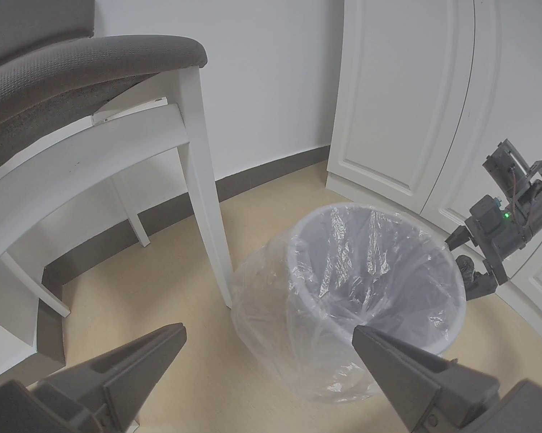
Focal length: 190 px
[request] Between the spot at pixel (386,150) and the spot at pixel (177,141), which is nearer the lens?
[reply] the spot at pixel (177,141)
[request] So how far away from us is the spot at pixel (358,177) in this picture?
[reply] ~66.8 cm
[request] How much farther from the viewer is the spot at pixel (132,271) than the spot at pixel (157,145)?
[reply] ~30.4 cm
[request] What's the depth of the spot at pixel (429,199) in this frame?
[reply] ~48.9 cm
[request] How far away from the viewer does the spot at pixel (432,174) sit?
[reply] ~45.6 cm
